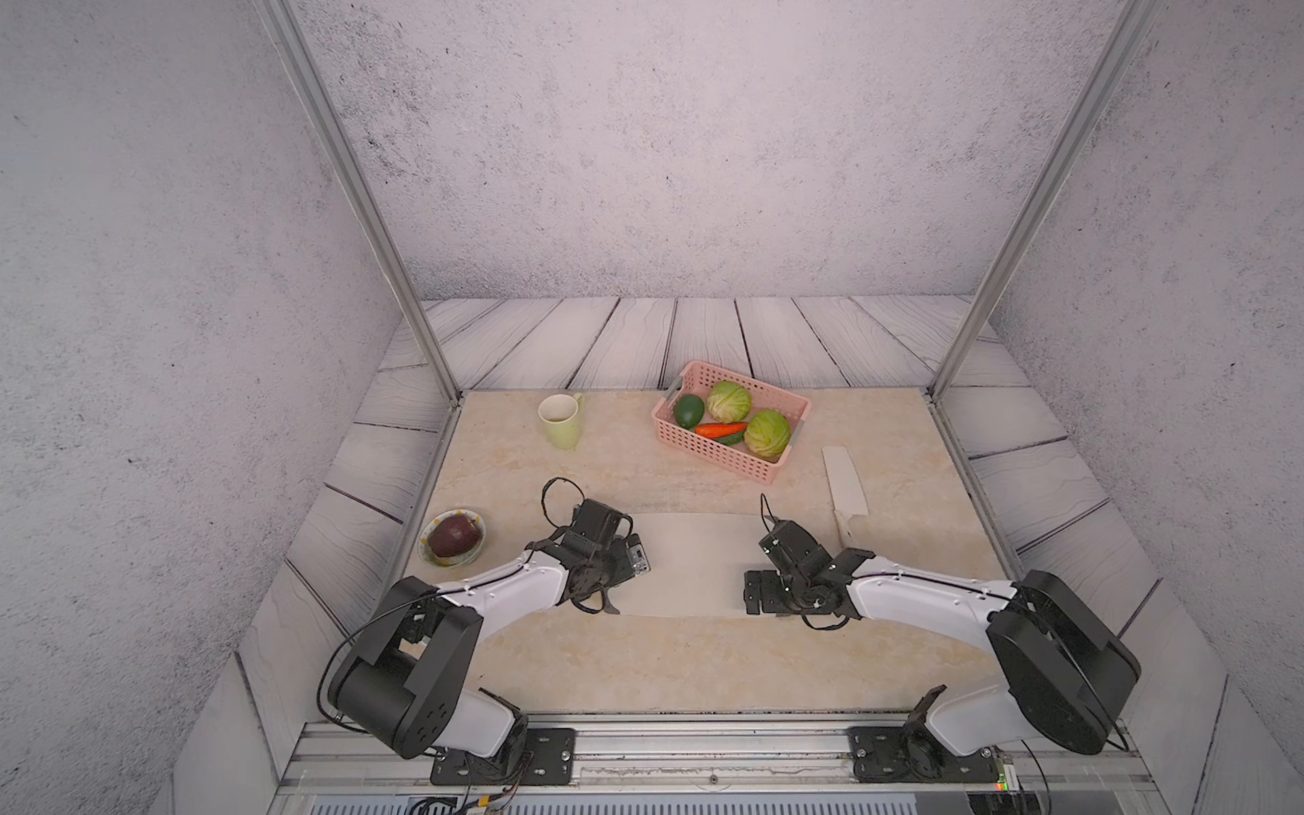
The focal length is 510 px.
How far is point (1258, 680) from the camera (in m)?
0.595
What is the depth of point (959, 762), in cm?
62.3
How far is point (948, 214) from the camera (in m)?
0.948
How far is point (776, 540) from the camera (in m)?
0.718
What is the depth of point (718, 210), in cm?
94.0
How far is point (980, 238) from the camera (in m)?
0.983
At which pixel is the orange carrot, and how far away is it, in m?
(709, 431), 1.116 m
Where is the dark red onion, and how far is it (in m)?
(438, 536), 0.918 m
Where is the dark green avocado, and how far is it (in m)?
(688, 411), 1.149 m
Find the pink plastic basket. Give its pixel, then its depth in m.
(695, 378), 1.216 m
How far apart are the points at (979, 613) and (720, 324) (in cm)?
78.3
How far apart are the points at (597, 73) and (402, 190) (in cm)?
40.2
